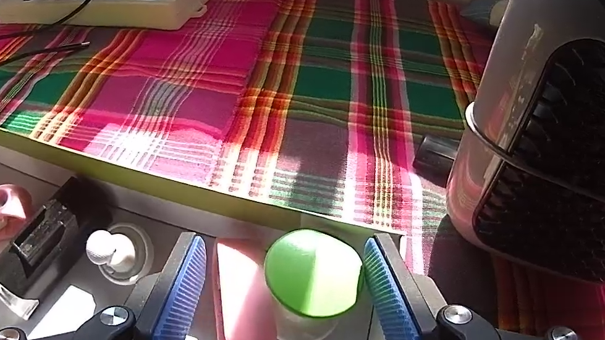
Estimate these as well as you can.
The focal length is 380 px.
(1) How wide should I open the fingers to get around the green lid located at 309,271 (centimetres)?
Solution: roughly 3.1 centimetres
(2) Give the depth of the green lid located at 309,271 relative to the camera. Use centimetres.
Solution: roughly 11.6 centimetres
